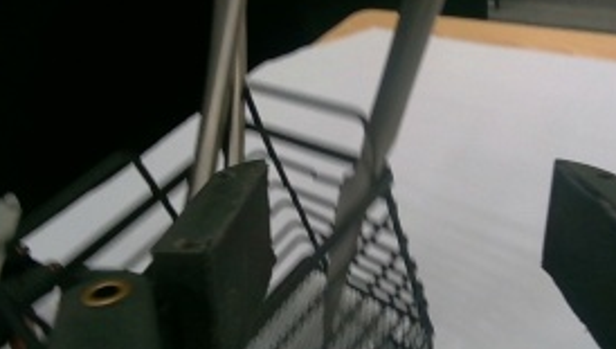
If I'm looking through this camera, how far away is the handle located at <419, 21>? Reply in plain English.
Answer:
I'd say 12.6 centimetres.
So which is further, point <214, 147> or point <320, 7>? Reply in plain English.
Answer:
Point <320, 7> lies farther out.
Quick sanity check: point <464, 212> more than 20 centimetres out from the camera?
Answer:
Yes
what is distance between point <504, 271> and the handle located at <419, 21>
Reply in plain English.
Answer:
That's roughly 18.7 centimetres.
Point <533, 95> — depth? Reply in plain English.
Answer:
It's roughly 37.2 centimetres from the lens.
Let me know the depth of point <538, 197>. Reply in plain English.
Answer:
That's 29.5 centimetres.
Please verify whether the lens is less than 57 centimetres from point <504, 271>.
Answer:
Yes
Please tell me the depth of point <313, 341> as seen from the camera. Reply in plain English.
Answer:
It's about 27.6 centimetres away.
